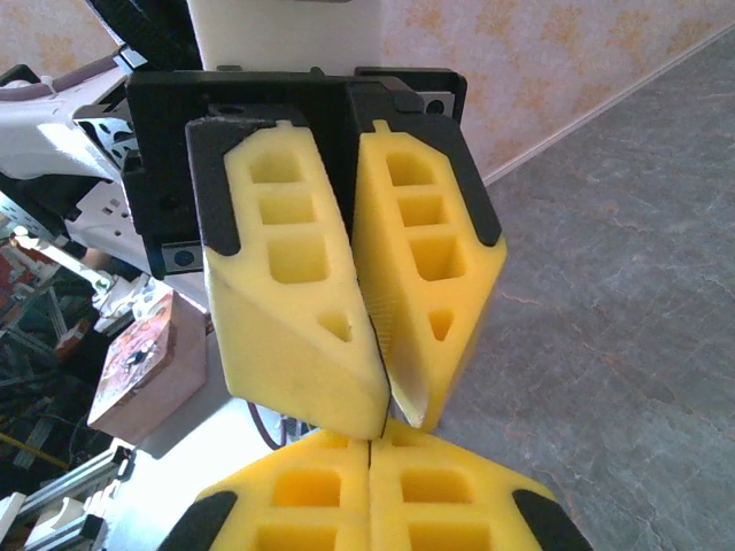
Tell me if pixel 350,311 is nearer to the camera than 170 mm.
Answer:
Yes
How far is pixel 301,164 from where the picture was taken?
Answer:
Around 93 mm
Which is nearer in depth, pixel 90,465 or pixel 324,366?
Answer:
Pixel 324,366
From where this photo was taken, how far away is pixel 69,341?
Answer:
Around 3201 mm
